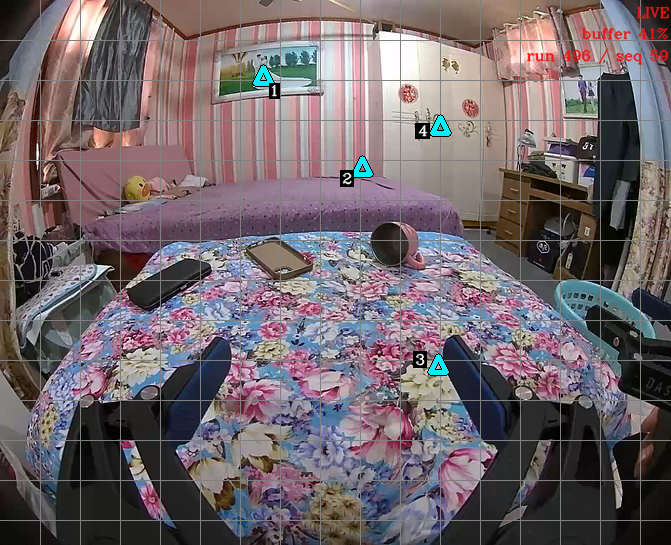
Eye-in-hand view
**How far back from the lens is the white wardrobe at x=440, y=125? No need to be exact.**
2.2m.

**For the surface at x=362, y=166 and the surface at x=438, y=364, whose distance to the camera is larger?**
The surface at x=362, y=166.

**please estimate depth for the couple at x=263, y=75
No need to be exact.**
2.3m.

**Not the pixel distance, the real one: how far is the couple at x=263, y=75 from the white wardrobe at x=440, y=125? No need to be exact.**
2.1m.

